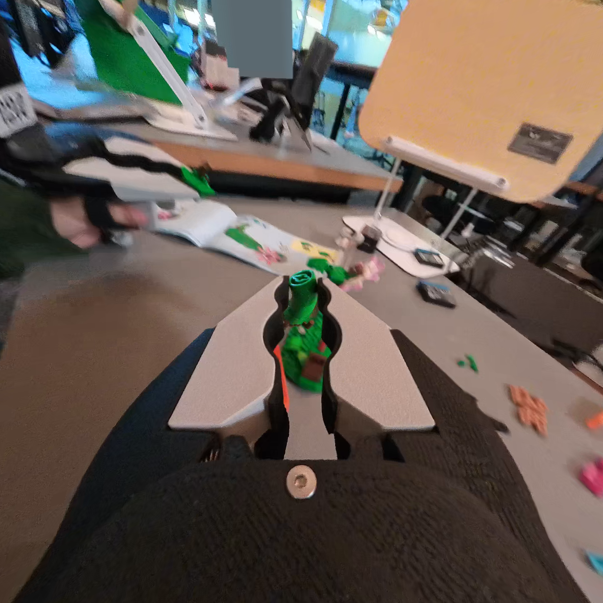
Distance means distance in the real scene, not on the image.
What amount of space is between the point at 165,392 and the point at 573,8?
25.13 inches

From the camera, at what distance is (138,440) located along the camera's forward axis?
61mm

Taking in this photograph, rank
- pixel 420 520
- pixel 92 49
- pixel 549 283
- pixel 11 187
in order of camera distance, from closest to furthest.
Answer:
1. pixel 420 520
2. pixel 11 187
3. pixel 549 283
4. pixel 92 49

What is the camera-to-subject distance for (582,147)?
367 mm

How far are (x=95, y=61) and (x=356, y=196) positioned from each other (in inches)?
28.14

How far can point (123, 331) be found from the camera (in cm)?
22.9

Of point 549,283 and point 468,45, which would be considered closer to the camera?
point 468,45

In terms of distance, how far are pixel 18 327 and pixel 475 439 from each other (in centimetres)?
30.3

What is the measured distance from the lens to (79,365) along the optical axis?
0.650ft

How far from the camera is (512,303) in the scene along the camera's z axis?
484mm

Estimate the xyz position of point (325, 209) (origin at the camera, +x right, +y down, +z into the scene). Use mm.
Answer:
(57, -211, 593)

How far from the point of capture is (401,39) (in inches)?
16.70

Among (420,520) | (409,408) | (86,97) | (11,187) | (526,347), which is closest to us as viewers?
(420,520)

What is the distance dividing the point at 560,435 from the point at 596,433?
55mm

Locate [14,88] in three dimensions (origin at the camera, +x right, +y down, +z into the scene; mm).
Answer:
(-226, -169, 208)

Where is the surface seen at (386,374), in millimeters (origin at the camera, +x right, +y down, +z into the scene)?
(26, 22, 77)

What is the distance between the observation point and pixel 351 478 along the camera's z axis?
5.0 cm

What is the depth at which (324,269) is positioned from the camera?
0.309 m

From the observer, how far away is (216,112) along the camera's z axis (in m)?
0.526

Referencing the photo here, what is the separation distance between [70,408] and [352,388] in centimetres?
20.3

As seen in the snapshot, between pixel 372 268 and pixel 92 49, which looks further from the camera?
pixel 92 49

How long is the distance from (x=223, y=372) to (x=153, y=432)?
2.2cm

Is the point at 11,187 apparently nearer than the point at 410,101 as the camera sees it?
Yes
